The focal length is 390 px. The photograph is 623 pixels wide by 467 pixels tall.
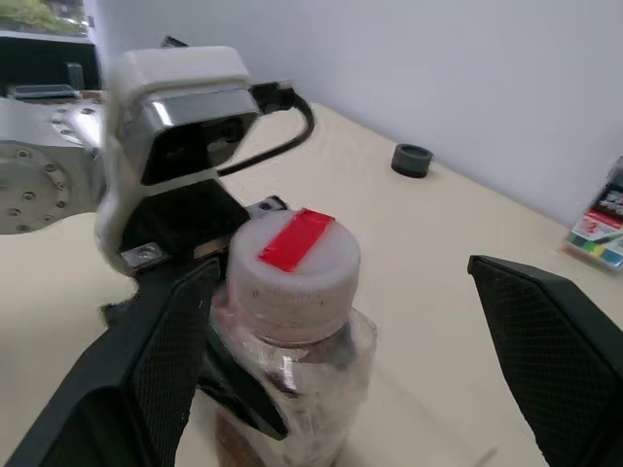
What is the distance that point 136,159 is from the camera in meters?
0.138

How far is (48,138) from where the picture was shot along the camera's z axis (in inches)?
8.16

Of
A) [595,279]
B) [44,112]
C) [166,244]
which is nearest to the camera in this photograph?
[166,244]

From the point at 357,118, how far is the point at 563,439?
85.1cm

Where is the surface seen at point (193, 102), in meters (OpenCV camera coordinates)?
(-0.038, -0.044, 0.131)

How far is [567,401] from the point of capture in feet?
0.219

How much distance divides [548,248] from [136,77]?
560 millimetres

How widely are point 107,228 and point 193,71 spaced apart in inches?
3.43

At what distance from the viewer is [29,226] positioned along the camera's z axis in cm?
22.5

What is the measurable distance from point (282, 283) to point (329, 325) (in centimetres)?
2.4

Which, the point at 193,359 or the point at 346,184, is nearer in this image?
the point at 193,359

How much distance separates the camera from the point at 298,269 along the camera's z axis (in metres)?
0.112

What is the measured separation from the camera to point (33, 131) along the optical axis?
0.679 feet

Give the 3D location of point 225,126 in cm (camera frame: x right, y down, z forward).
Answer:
(-3.0, -3.9, 14.2)

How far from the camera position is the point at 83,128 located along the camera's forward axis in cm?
21.7

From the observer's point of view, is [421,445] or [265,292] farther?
[421,445]

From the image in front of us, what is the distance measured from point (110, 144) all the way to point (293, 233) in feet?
0.271

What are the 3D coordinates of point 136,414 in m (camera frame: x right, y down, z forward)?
(-0.027, 0.029, 0.060)

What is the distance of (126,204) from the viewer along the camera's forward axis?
165 millimetres

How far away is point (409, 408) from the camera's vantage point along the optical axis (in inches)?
10.69

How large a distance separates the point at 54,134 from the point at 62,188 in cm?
3.0

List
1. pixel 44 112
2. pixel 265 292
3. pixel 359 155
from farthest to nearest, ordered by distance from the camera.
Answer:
pixel 359 155 > pixel 44 112 > pixel 265 292

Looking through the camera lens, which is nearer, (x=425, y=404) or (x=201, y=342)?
(x=201, y=342)
